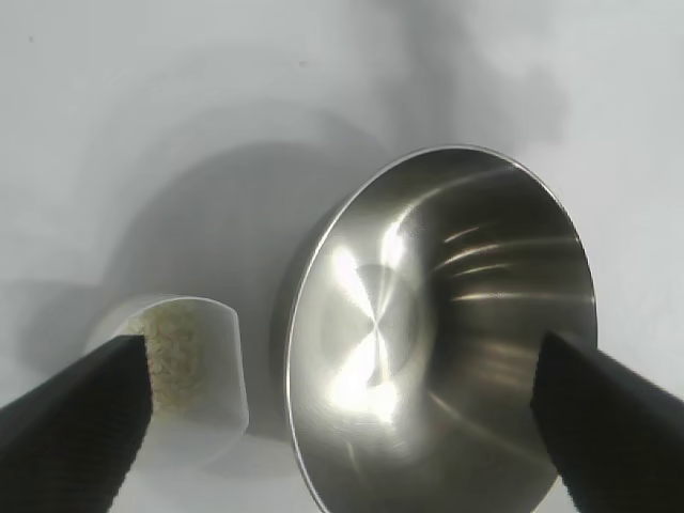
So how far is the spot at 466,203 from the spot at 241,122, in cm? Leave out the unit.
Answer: 14.6
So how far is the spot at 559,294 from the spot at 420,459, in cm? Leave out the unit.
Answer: 13.1
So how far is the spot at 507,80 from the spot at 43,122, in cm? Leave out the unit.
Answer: 33.7
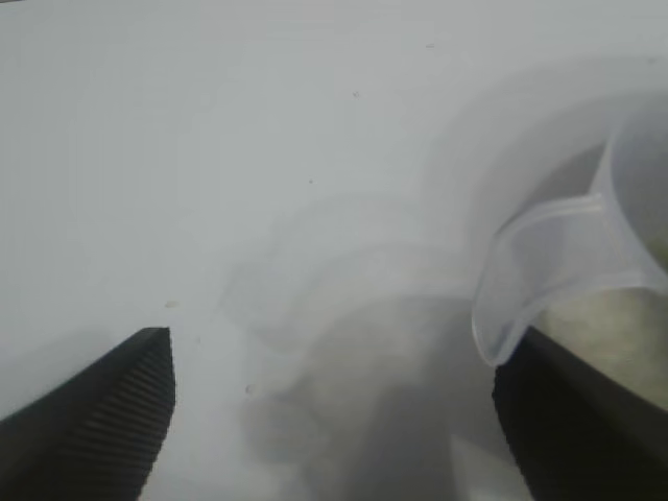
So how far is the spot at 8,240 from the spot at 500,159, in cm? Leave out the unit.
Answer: 18.8
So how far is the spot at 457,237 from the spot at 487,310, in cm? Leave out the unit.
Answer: 3.2
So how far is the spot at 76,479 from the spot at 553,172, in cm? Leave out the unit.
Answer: 18.9
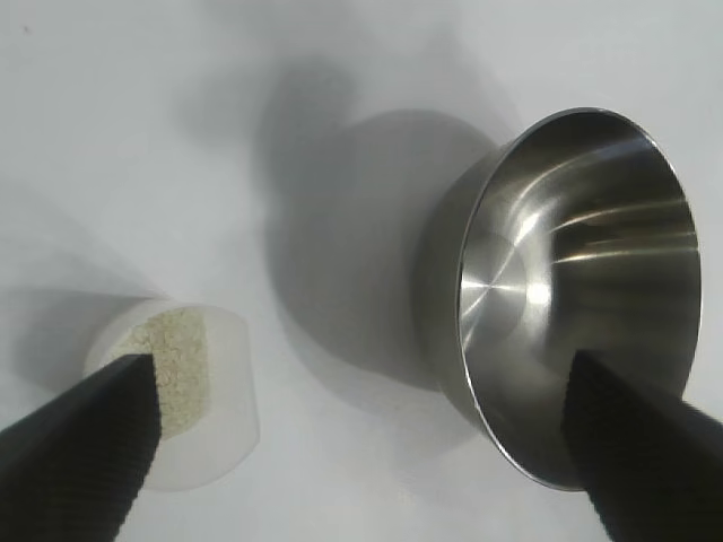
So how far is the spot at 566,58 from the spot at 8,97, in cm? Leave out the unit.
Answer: 38.9
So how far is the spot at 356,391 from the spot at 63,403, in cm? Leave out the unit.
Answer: 28.2
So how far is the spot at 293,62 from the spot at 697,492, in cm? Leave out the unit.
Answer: 32.1
